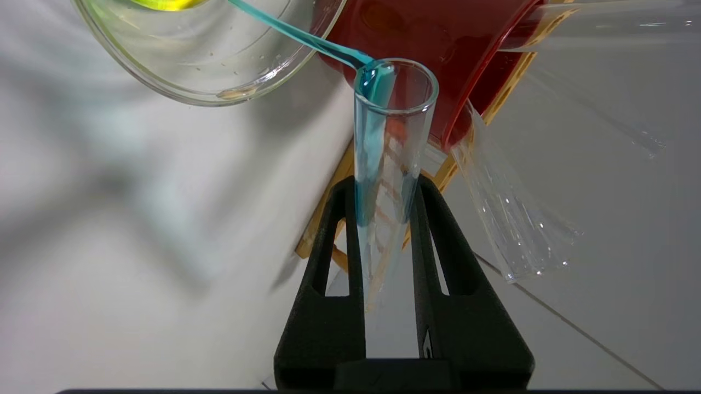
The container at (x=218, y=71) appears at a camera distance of 11 cm.
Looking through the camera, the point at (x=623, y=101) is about 39 cm away.
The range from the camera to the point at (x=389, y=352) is 60 cm.
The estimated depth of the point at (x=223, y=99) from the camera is 11 cm.
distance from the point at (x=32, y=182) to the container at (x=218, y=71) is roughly 7 cm
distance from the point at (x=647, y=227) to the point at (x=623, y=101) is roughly 15 cm
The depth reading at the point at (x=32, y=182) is 12 cm.
